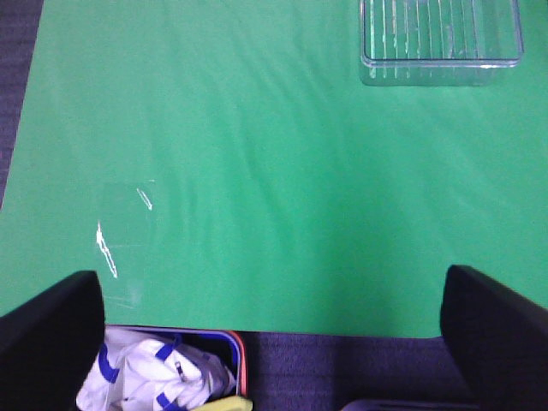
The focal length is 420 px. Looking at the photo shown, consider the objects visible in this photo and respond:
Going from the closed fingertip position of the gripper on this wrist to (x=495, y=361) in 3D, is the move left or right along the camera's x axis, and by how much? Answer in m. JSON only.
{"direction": "right", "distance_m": 0.051}

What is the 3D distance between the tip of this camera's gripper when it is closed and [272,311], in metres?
0.250

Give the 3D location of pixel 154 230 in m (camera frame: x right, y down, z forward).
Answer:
(-0.107, 0.040, 0.384)

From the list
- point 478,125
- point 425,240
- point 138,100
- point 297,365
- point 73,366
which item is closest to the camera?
point 73,366

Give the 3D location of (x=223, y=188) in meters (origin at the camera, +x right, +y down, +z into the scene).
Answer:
(-0.046, 0.002, 0.390)

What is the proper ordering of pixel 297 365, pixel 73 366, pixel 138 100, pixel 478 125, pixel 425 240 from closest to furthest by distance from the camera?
pixel 73 366 → pixel 425 240 → pixel 478 125 → pixel 138 100 → pixel 297 365

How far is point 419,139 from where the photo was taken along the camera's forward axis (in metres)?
0.392

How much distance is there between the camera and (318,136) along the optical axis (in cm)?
39.8

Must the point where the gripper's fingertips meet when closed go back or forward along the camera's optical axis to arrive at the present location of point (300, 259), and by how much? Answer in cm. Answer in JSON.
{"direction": "forward", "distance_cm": 24.9}

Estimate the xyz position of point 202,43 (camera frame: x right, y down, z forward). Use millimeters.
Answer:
(-71, -146, 432)

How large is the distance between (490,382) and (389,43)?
1.231 feet

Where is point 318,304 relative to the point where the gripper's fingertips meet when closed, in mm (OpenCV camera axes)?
(39, 68, 238)

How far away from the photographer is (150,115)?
0.415 metres

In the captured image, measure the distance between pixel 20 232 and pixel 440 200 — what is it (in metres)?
0.382

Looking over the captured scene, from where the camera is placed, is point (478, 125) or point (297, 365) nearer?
point (478, 125)

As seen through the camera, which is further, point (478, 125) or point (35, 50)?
point (35, 50)

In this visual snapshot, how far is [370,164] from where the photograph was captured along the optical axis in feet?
1.274

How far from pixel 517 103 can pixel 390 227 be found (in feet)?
0.558

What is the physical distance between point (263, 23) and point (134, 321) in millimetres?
311

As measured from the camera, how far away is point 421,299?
35.6 centimetres

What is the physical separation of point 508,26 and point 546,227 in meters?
0.179

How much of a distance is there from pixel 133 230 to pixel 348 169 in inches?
8.07

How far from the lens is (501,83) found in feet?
1.323

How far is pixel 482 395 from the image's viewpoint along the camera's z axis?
103 millimetres

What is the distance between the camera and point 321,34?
0.426 m

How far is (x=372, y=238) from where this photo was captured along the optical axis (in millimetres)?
371
